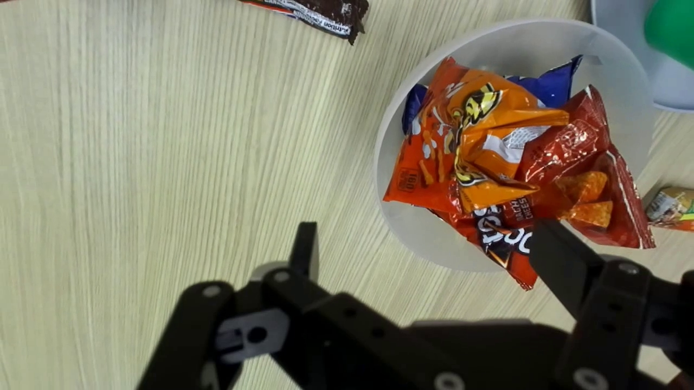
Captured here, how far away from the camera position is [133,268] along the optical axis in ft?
1.409

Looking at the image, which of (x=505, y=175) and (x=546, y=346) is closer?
(x=546, y=346)

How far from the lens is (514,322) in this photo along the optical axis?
99 mm

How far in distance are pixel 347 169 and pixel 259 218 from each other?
0.344ft

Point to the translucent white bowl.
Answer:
(442,252)

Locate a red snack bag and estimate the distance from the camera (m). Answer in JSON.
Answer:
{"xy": [574, 146], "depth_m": 0.250}

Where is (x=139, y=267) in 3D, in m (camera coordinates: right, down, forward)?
(-0.227, 0.078, 0.430)

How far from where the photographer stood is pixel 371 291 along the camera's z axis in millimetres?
462

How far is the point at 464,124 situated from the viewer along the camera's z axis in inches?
10.02

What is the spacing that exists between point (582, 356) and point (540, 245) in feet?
0.275

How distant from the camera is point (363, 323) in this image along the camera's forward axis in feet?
0.291

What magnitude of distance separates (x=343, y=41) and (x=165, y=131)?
0.176m

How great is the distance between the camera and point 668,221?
0.406 m

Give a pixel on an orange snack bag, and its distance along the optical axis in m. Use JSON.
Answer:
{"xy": [487, 130], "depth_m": 0.251}

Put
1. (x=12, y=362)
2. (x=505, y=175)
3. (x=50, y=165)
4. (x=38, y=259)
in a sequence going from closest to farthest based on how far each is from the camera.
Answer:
(x=505, y=175)
(x=50, y=165)
(x=38, y=259)
(x=12, y=362)

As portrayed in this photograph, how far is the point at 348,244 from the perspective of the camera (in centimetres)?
42.5

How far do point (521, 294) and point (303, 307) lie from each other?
44.4cm

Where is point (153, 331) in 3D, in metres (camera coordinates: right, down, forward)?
(-0.237, 0.165, 0.480)

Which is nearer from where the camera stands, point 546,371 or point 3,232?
point 546,371

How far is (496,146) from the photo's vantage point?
0.839ft
